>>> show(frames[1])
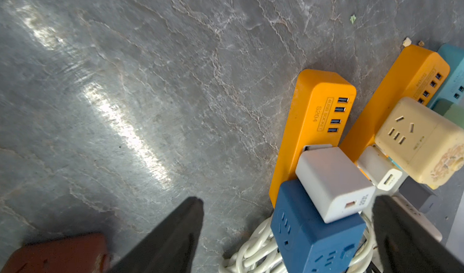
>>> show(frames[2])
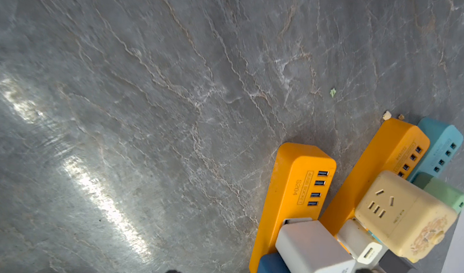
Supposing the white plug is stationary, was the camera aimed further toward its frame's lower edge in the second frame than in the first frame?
no
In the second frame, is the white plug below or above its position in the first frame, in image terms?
below
